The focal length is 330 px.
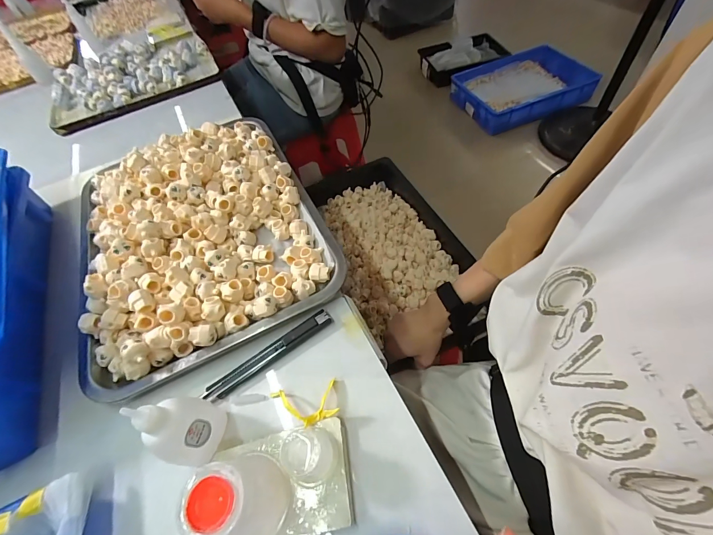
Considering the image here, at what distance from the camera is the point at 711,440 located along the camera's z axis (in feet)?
0.470

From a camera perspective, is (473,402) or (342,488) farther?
(473,402)

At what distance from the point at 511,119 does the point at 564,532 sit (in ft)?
5.474

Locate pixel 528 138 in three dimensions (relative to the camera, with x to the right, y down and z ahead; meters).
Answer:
(0.796, -0.596, 1.529)

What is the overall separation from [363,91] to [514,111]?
0.896 metres

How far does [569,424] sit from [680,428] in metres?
0.059

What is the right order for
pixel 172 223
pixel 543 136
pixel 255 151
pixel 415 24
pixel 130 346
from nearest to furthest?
pixel 130 346, pixel 172 223, pixel 255 151, pixel 543 136, pixel 415 24

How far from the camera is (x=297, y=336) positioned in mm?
303

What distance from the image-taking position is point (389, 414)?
10.49 inches

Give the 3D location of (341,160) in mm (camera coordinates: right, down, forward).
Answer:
(-52, -366, 1133)

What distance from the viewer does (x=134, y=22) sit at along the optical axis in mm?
782

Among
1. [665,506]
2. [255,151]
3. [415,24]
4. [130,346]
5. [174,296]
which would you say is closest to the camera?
[665,506]

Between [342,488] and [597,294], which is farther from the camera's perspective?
[342,488]

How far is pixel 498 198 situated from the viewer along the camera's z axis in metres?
1.483

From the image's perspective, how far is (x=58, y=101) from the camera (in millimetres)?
593

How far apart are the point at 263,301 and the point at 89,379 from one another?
0.169 metres

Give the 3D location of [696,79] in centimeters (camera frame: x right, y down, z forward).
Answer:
(16.8, -9.3, 16.4)

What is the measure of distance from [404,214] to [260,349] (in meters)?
0.467

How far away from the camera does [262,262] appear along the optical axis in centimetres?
35.6

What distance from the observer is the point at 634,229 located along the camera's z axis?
0.190 meters

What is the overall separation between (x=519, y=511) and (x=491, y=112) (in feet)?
5.285

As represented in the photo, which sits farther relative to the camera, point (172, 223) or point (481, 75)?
point (481, 75)

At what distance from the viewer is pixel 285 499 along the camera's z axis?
0.236 metres
